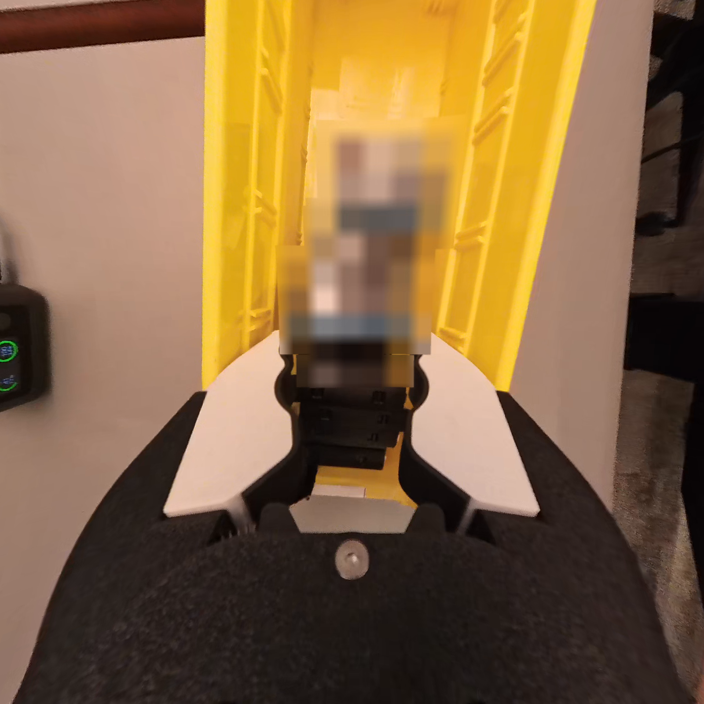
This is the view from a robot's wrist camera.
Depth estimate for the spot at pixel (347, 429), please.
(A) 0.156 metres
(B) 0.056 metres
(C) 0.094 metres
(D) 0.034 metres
(A) 0.156 metres
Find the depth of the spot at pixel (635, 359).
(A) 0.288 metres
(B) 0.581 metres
(A) 0.288 metres
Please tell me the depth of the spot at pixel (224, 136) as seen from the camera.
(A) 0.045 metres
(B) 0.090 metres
(B) 0.090 metres
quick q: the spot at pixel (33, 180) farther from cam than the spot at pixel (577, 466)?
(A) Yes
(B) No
(B) No
